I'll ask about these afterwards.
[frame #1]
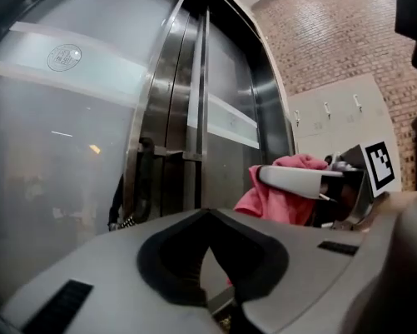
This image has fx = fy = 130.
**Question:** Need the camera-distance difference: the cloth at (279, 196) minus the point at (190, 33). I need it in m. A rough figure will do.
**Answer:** -0.38

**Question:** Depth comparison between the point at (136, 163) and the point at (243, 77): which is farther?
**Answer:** point at (243, 77)

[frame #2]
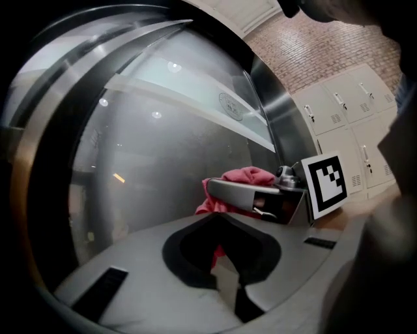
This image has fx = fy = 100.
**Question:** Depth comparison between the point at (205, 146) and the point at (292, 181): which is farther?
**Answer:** point at (205, 146)

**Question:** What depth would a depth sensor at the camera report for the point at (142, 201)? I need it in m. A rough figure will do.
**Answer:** 0.11

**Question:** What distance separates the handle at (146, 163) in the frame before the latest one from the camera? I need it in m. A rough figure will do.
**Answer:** 0.29

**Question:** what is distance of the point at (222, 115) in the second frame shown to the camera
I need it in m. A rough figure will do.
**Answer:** 0.27

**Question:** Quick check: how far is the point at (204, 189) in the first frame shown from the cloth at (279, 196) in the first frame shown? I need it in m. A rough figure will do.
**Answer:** 0.33

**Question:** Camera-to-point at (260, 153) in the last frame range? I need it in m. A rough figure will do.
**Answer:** 0.37

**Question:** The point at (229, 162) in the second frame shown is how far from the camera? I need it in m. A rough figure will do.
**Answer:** 0.24

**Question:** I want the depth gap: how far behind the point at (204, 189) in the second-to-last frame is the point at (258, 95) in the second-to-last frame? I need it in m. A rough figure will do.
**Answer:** 0.61

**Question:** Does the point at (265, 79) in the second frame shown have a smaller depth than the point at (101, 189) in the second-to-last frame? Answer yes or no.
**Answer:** No.

